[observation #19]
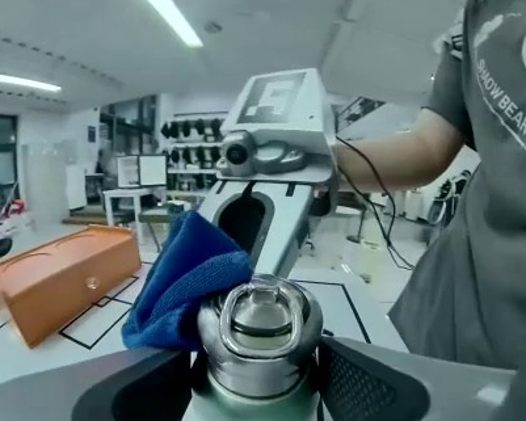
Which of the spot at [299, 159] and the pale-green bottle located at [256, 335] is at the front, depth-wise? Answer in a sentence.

Pretty sure it's the pale-green bottle located at [256, 335].

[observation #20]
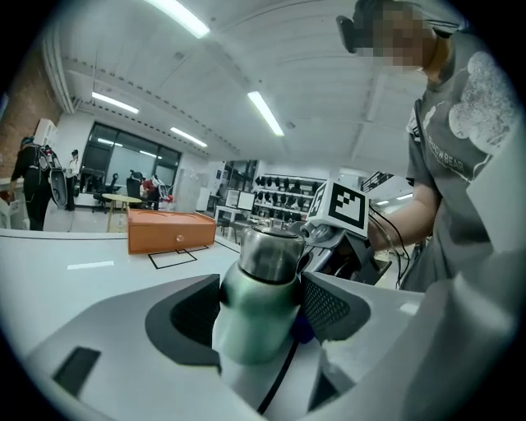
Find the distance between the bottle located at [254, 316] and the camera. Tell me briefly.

About 0.2 ft.

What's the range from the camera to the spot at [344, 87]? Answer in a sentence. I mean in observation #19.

I'd estimate 11.4 ft.

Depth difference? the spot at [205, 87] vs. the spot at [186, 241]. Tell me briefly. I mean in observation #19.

11.7 ft, approximately.

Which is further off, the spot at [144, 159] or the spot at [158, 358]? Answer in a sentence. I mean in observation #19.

The more distant is the spot at [144, 159].

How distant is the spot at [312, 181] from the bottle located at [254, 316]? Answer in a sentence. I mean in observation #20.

I get 10.8 ft.

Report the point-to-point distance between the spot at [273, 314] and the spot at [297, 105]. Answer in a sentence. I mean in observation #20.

It's about 9.0 ft.

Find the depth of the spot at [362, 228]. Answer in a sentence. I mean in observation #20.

It's about 0.4 ft away.

